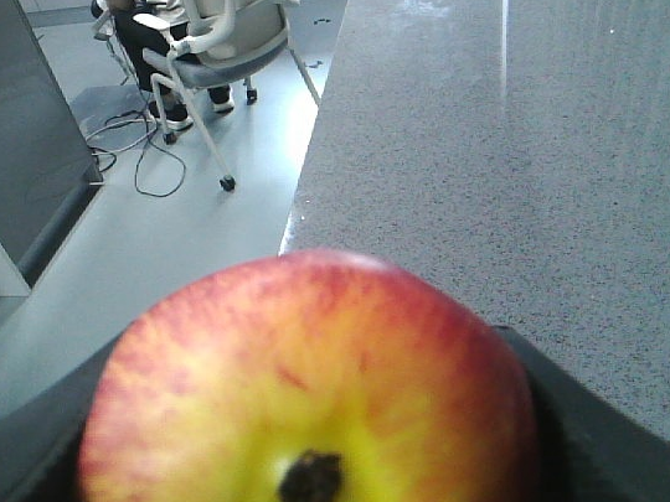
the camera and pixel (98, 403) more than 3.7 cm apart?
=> yes
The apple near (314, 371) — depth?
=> 7.9 cm
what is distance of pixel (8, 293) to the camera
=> 204.0 cm
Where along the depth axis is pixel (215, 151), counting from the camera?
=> 223.3 cm
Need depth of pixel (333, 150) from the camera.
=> 85.6 cm
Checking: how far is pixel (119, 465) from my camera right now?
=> 7.8 cm
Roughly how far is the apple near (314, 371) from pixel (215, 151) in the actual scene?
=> 223.1 cm
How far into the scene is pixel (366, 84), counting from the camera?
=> 98.4 cm
